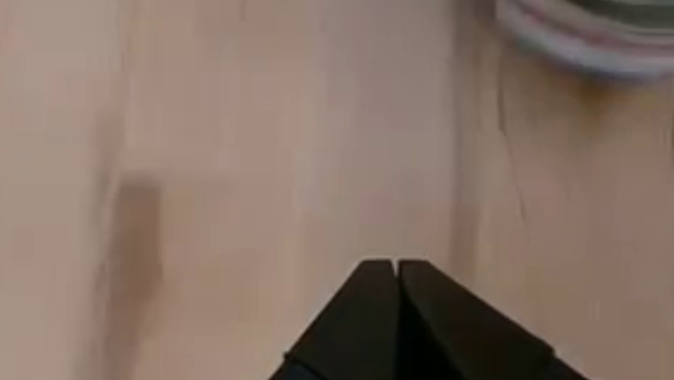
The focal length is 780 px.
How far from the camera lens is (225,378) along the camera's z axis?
0.600ft

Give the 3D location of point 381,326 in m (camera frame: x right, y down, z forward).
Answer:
(0.005, 0.014, 0.083)

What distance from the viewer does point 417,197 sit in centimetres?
18.0

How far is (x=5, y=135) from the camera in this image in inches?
7.79

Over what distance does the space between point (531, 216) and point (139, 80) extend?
10.1 cm

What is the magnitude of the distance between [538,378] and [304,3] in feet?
0.448

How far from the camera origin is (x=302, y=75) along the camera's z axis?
0.187 meters

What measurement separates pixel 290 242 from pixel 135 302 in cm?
4.1

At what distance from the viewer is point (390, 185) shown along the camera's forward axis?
7.14 inches

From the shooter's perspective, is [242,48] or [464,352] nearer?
[464,352]

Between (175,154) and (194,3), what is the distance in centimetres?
3.9

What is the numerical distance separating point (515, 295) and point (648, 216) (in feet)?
0.112

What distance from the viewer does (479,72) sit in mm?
181

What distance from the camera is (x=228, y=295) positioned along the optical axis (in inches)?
7.28

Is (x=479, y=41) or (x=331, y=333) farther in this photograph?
(x=479, y=41)

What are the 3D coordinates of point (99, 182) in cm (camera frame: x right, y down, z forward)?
(-5.9, -0.2, 19.3)

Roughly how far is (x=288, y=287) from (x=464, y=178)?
0.048 m

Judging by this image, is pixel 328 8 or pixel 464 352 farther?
pixel 328 8

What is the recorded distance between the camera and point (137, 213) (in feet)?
0.624

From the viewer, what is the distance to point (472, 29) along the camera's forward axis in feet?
0.597

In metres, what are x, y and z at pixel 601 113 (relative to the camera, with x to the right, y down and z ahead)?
(0.060, -0.017, 0.176)
